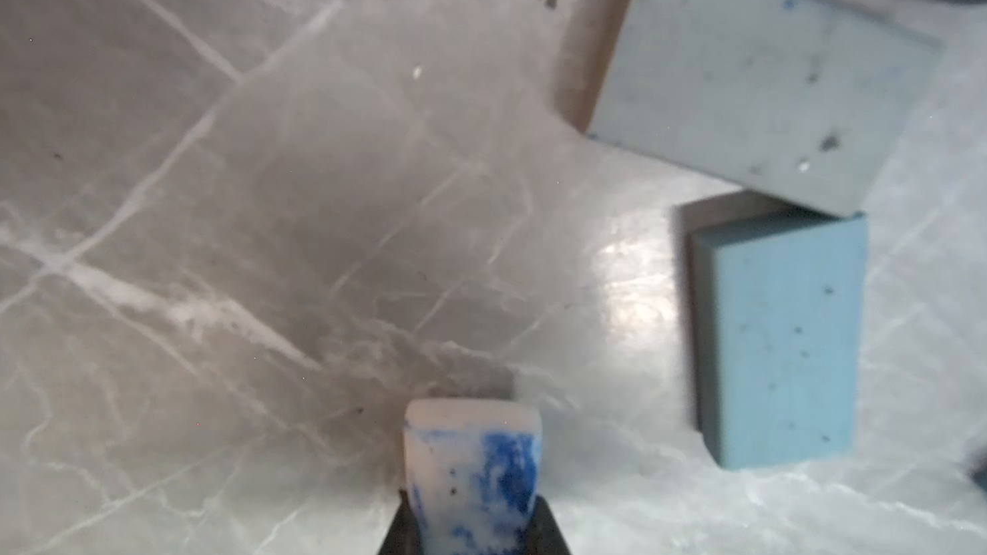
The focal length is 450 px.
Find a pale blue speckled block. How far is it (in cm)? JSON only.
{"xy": [776, 268], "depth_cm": 7.4}
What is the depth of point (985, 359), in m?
0.089
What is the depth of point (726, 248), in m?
0.073
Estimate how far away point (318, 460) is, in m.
0.102
